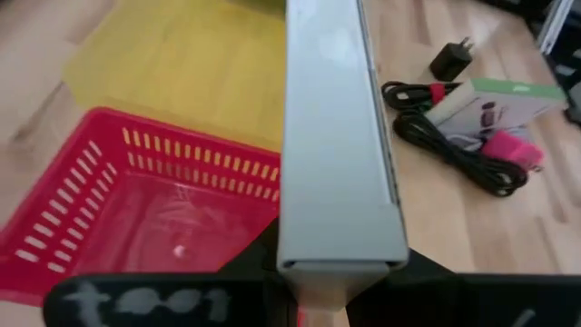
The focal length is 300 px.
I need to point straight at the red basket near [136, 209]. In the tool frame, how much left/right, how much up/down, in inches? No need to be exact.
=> 5 in to the left and 2 in down.
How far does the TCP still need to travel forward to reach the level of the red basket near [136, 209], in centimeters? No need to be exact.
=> 9 cm.
